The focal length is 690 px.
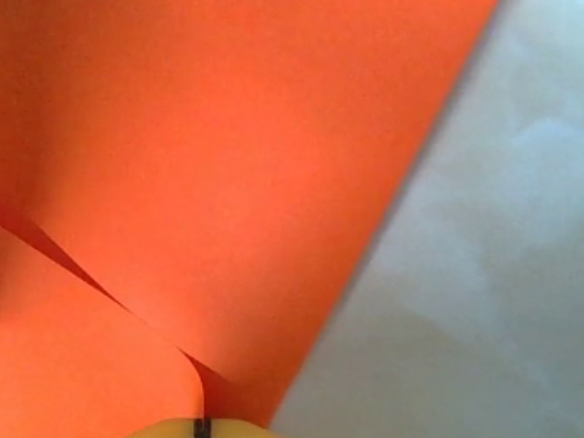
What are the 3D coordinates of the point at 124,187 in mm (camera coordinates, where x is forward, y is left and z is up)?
(94, 23, 4)

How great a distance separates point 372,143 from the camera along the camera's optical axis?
87 mm

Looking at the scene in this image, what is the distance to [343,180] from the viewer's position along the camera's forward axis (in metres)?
0.088

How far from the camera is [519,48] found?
8.2 centimetres

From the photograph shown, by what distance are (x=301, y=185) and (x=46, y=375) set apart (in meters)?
0.047

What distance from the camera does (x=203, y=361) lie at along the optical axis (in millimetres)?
94

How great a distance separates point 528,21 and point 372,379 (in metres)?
0.047

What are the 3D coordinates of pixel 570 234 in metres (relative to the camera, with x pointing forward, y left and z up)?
(0.083, -0.031, -0.002)

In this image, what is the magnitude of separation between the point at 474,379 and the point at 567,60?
3.9 cm

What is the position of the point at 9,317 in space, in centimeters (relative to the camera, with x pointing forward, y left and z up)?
(9.9, 4.2, -1.5)

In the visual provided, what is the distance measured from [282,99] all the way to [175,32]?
1.7 cm

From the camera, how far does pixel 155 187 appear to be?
0.304 ft

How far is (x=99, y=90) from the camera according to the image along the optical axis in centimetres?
9.3

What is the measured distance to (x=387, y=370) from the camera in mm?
89

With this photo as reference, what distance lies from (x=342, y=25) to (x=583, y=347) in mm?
47

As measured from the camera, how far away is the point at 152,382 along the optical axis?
95 millimetres

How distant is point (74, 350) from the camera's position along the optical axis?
98 millimetres
